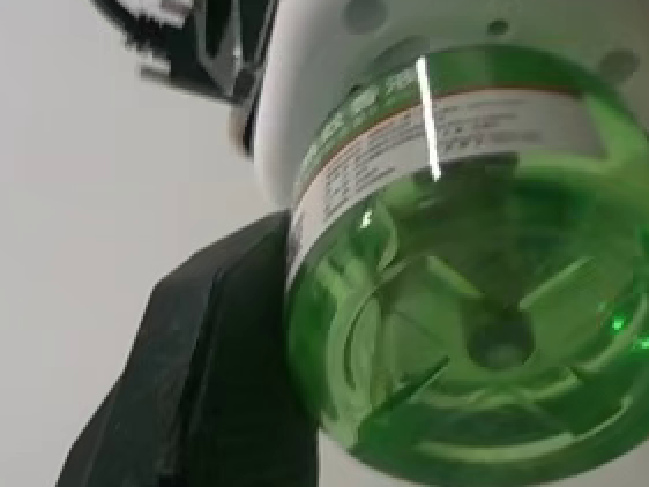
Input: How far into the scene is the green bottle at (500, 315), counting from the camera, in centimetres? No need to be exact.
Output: The camera is 9 centimetres from the green bottle at (500, 315).
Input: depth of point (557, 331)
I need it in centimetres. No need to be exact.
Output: The depth is 9 centimetres.
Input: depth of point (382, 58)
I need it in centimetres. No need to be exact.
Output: Depth: 11 centimetres.
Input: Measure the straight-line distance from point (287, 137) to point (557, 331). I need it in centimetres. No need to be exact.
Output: 4 centimetres or so.
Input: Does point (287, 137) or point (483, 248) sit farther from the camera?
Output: My answer is point (287, 137).
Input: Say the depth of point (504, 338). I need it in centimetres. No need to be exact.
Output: Looks like 9 centimetres.
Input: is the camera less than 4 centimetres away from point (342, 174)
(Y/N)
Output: N
